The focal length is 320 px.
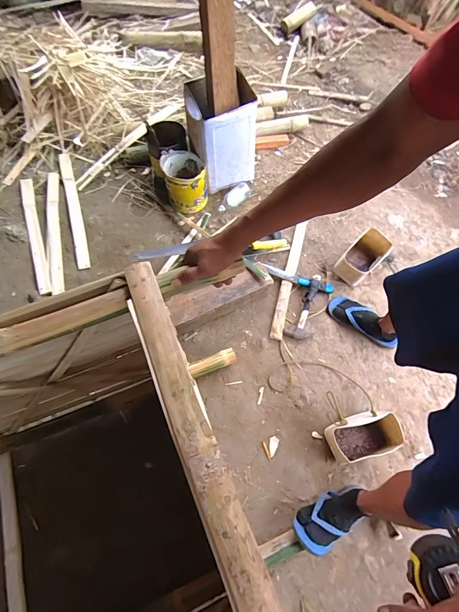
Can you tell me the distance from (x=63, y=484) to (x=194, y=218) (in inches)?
41.50

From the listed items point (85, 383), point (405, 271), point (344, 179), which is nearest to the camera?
point (344, 179)

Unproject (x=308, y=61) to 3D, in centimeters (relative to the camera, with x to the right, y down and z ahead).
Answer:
(51.0, -156.8, 205.2)

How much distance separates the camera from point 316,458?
3.299 feet

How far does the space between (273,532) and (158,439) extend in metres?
0.443

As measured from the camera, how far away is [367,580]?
898 millimetres

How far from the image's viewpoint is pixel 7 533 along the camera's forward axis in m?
0.903

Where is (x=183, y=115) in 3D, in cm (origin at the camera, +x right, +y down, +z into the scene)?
(-21.9, -90.8, 154.1)

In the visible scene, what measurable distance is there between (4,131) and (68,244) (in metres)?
0.725

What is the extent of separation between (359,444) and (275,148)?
4.511 feet

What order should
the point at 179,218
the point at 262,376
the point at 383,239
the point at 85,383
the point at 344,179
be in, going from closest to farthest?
the point at 344,179, the point at 85,383, the point at 262,376, the point at 383,239, the point at 179,218

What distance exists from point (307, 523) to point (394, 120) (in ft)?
3.057

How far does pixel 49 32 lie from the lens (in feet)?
5.212

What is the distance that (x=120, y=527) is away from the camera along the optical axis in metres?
0.966

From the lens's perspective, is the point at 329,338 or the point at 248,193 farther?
the point at 248,193

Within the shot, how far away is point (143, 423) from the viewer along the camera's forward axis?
105.6 cm

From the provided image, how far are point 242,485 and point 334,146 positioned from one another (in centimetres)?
92.7

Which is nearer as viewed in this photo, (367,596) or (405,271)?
(405,271)

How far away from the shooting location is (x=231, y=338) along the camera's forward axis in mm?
1137

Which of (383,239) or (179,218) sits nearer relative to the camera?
(383,239)

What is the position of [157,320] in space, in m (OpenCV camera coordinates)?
(-0.105, 0.021, 0.473)

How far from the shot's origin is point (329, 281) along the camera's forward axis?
1243mm

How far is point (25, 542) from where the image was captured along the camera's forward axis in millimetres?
900
